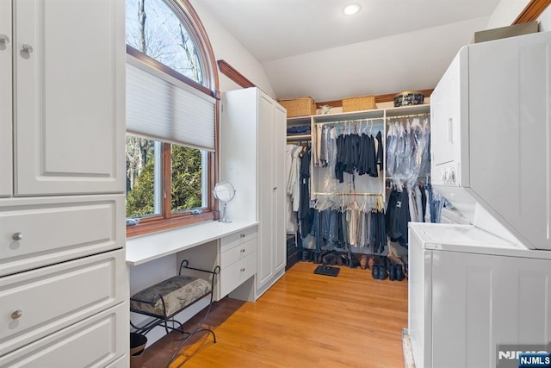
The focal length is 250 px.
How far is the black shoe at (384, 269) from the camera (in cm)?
308.4
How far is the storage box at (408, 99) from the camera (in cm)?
318.8
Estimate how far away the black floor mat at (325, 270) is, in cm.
331.3
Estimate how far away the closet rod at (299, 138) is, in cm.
379.1
